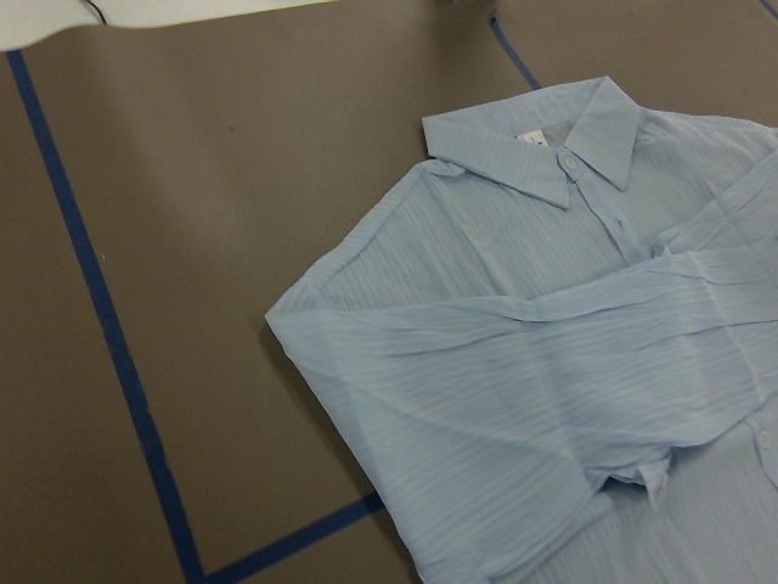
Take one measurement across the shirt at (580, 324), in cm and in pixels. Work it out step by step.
True size ≈ 31.3 cm
Opposite edges: (452, 112), (666, 467)
Size in pixels = √((666 − 452)² + (467 − 112)²) = 415 px
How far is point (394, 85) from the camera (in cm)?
47.5
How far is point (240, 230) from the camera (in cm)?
38.0
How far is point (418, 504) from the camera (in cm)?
32.4
